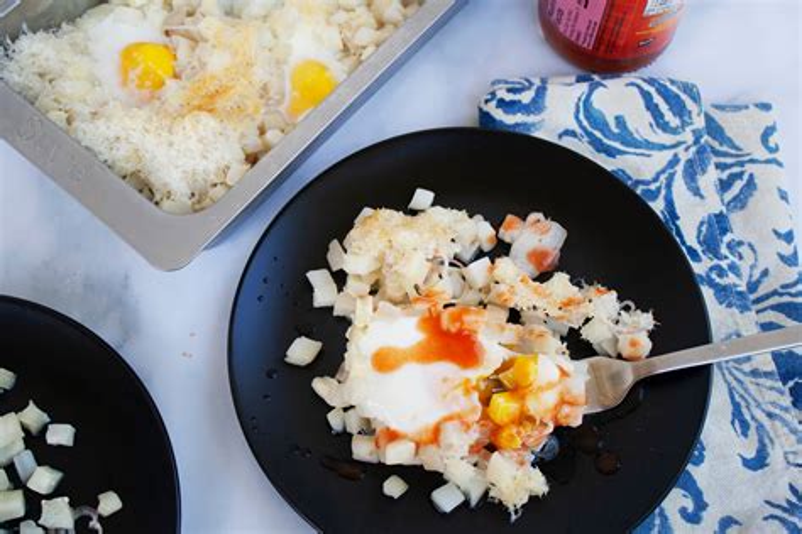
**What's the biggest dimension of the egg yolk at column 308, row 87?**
~35 mm.

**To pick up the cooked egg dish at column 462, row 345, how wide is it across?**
~156 mm.

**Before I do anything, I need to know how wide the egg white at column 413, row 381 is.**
~66 mm.

